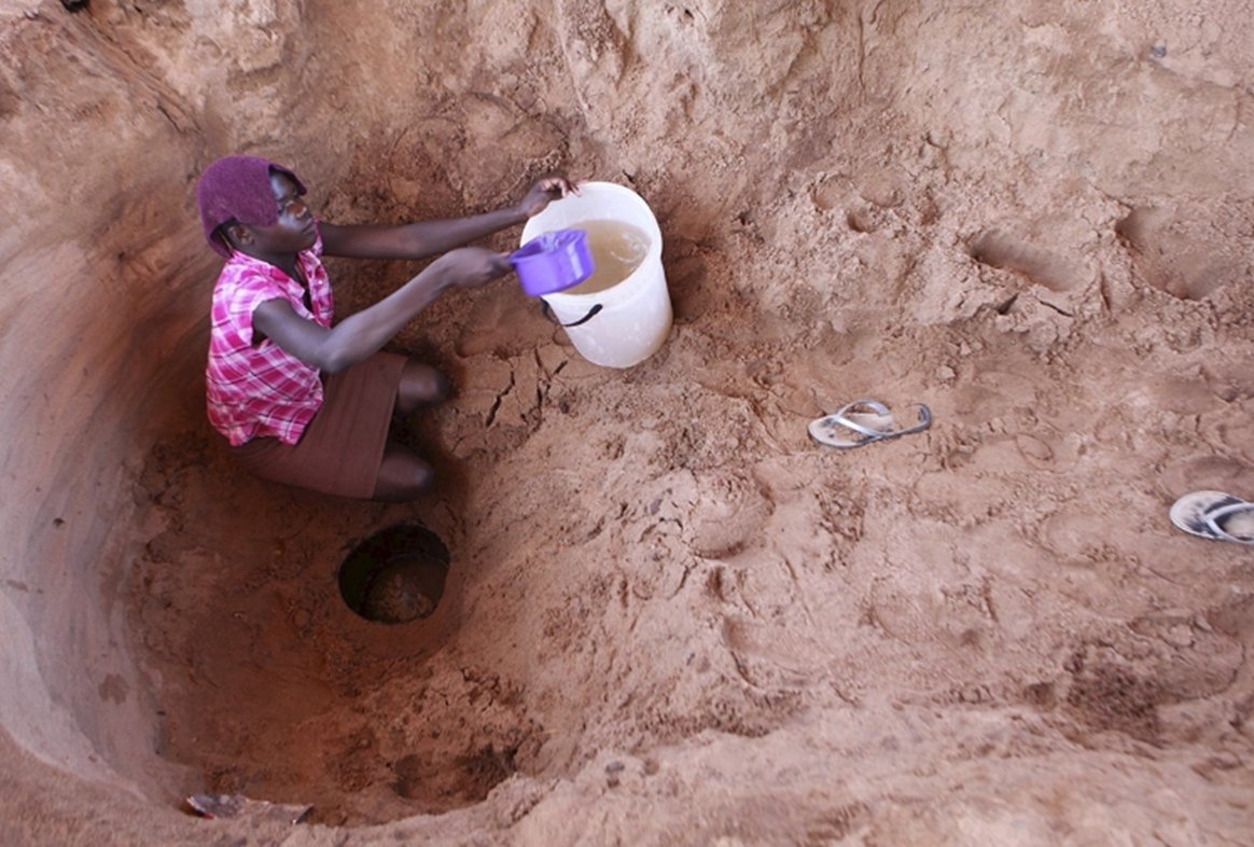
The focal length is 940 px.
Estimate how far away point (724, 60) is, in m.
2.011
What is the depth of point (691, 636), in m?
1.624
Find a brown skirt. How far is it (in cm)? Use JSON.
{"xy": [336, 434], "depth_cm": 214.9}
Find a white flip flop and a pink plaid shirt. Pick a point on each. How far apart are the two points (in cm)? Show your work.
White flip flop: pixel (864, 425), depth: about 190.2 cm
Pink plaid shirt: pixel (262, 366), depth: about 192.9 cm
Gap in the image plane: about 123.7 cm
Depth gap = 192.9 - 190.2 = 2.7 cm
Total distance = sqrt(gap in the image plane^2 + depth gap^2) = sqrt(123.7^2 + 2.7^2) = 123.7 cm
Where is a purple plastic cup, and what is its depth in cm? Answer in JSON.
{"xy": [553, 261], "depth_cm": 168.7}
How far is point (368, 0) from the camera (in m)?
2.110
